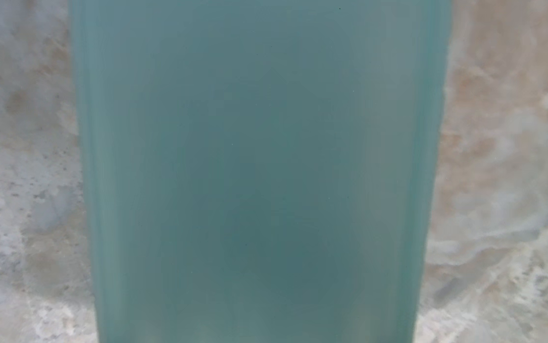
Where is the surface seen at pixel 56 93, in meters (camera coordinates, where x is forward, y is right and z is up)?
(0.093, -0.065, 0.022)

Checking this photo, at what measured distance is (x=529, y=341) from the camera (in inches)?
4.51

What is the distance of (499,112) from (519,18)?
0.024 metres

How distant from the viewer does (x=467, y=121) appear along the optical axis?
0.101m

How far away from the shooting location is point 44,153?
0.096m

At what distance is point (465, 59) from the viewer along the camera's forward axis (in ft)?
0.321

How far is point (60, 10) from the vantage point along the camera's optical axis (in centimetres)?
9.0

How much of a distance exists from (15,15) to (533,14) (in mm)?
145

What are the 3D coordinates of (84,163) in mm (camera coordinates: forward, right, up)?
(97, -58, 2)

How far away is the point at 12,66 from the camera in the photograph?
9.1 centimetres

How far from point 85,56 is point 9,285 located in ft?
0.246

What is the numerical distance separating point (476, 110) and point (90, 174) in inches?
4.58

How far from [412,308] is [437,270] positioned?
0.047ft

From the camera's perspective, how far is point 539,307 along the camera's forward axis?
0.112 meters

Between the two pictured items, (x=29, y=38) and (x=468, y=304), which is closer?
(x=29, y=38)

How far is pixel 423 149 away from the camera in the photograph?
103mm

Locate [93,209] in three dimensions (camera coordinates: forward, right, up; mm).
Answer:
(99, -57, -11)

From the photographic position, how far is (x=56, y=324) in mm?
106

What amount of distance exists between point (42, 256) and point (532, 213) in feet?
0.507
